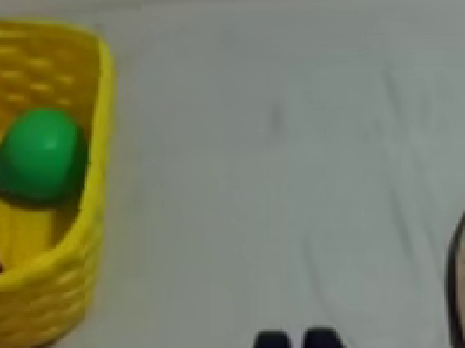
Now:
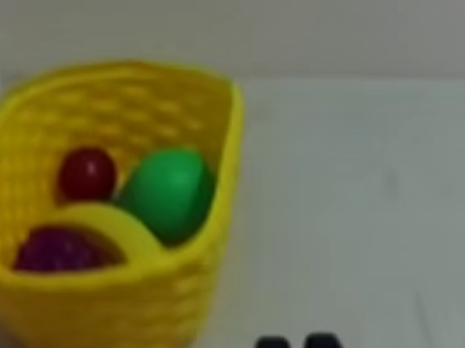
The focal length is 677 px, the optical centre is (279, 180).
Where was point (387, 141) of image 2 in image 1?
[268, 71]
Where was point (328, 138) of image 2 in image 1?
[207, 71]
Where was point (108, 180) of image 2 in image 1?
out of view
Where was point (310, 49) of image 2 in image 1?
out of view
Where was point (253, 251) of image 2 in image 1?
[137, 205]
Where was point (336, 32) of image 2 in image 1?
out of view
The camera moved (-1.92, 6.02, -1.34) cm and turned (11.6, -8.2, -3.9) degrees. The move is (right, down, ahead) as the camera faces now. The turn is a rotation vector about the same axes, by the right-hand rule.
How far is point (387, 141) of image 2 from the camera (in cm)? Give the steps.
Same point in image 1: (268, 71)
Lens distortion: small
With the camera's turn undone = (268, 71) rotated by (-11.6, 8.2, 3.9) degrees = (368, 212)
Shift in y = 212 − 141 = 71 px
Pixels from centre = 212 − 180 = 32 px
Depth = (focal length × move down − pixels from centre × move ahead) / shift = (677 × 6.02 − 32 × (-1.34)) / 71 = (4075.54 − (-42.88)) / 71 = 4118.42 / 71 = 58.0 cm
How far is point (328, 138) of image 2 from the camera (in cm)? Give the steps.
Same point in image 1: (207, 71)
Lens distortion: small
With the camera's turn undone = (207, 71) rotated by (-11.6, 8.2, 3.9) degrees = (308, 208)
Shift in y = 208 − 138 = 70 px
Pixels from centre = 208 − 180 = 28 px
Depth = (focal length × move down − pixels from centre × move ahead) / shift = (677 × 6.02 − 28 × (-1.34)) / 70 = (4075.54 − (-37.52)) / 70 = 4113.06 / 70 = 58.8 cm
